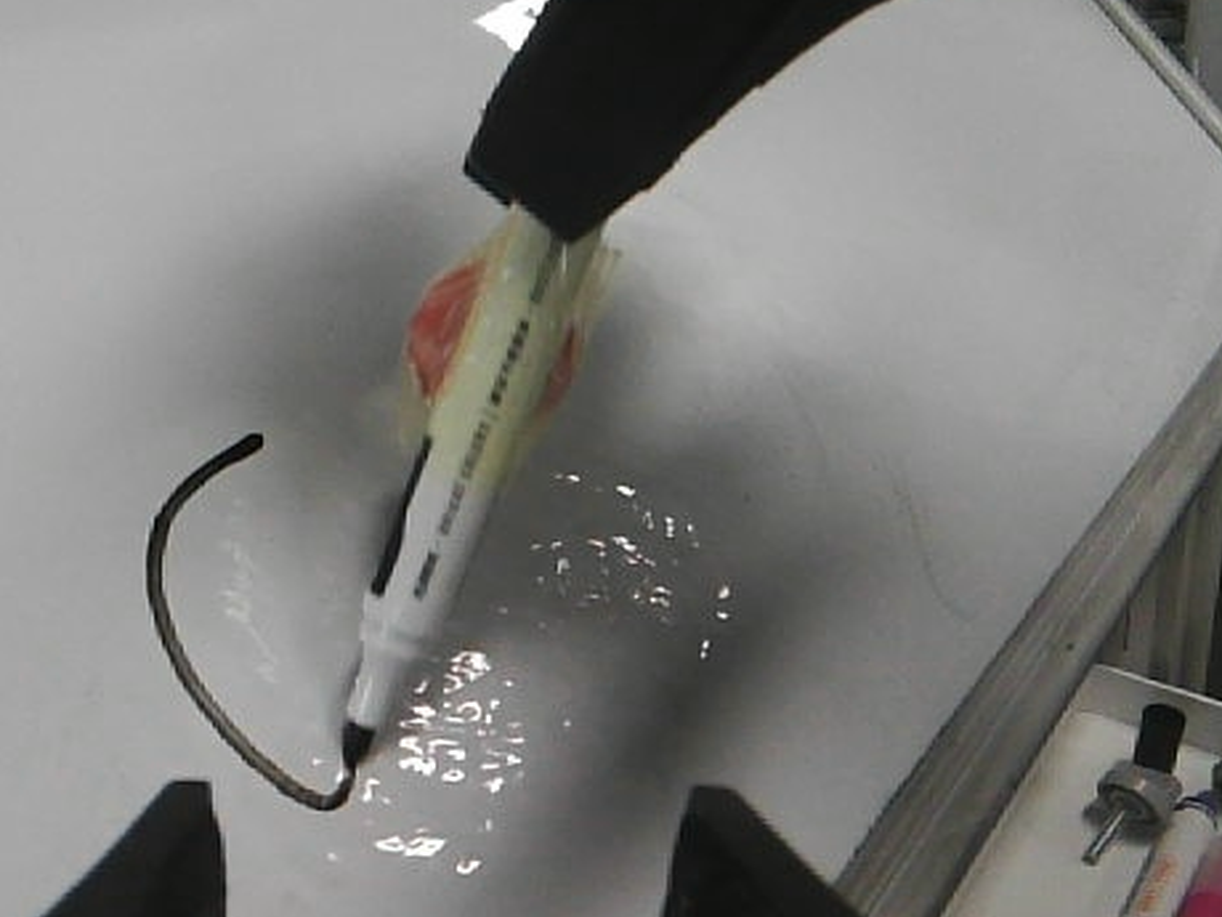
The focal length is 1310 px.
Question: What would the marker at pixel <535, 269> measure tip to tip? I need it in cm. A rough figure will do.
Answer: Roughly 10 cm.

